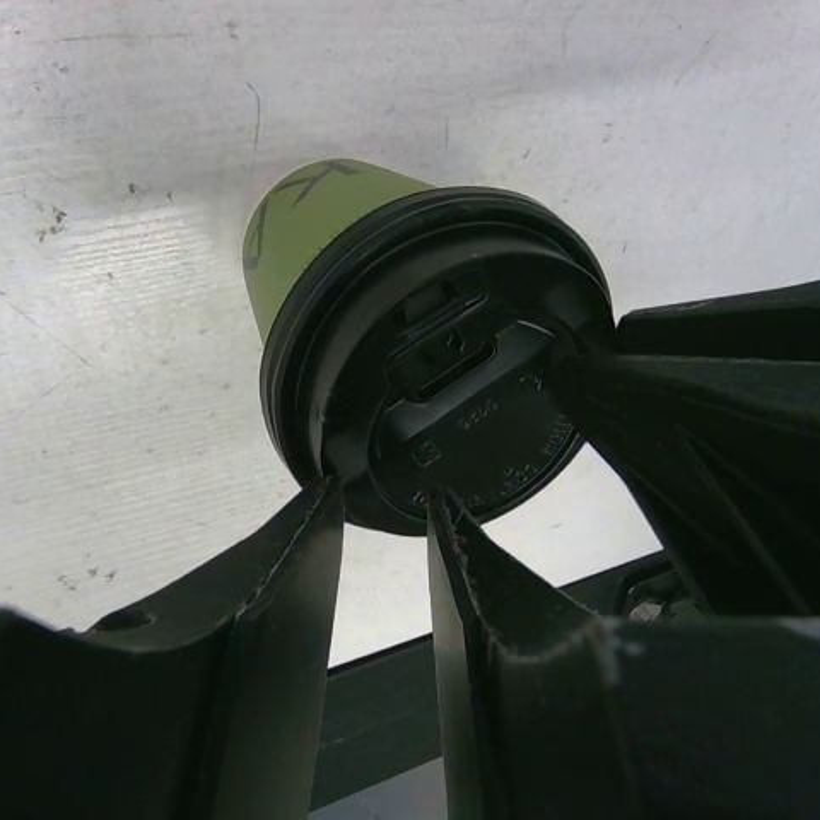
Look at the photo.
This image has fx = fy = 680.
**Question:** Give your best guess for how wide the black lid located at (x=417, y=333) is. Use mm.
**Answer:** 63

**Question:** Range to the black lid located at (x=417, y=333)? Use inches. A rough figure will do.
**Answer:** 5

